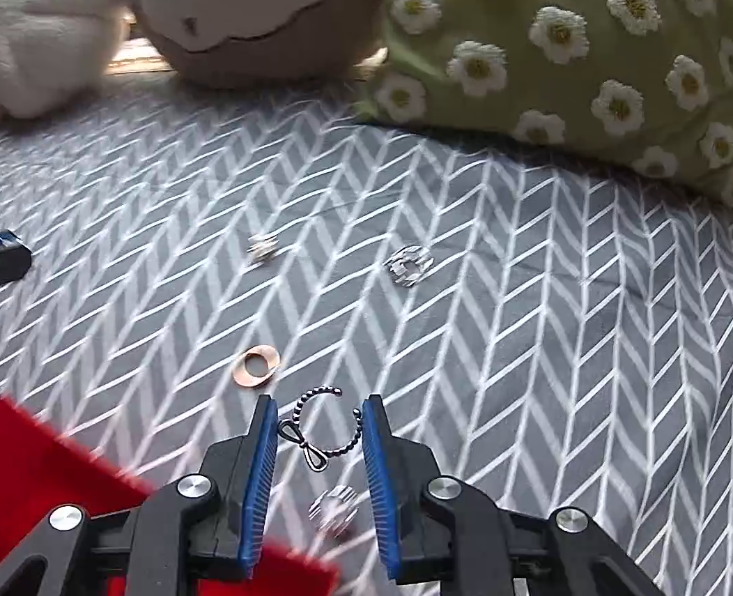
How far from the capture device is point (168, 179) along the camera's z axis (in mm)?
334

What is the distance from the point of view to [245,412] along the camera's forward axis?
0.223 meters

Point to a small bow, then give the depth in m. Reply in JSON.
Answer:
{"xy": [317, 432], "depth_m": 0.217}

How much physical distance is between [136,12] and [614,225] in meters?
0.532

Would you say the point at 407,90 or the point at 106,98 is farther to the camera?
the point at 106,98

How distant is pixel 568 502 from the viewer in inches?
7.46

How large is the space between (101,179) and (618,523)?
0.482m

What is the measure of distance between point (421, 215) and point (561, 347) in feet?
0.429

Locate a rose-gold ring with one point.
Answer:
[256,367]

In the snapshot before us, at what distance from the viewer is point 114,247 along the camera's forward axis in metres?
0.294

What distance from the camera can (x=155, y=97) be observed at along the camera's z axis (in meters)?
0.420

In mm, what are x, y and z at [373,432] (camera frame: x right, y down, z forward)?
(2, 33, 103)

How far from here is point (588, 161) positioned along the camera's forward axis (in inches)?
12.46

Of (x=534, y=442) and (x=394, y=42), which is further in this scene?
(x=394, y=42)

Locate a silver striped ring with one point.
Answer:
(334, 510)

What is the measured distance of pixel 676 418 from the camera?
0.202 metres

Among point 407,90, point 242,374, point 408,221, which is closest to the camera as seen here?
point 242,374

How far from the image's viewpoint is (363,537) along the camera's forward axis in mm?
187

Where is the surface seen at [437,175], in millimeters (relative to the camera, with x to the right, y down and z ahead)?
(54, -91, 308)

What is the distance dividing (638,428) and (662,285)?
0.111 m

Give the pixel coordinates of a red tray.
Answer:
(56, 502)
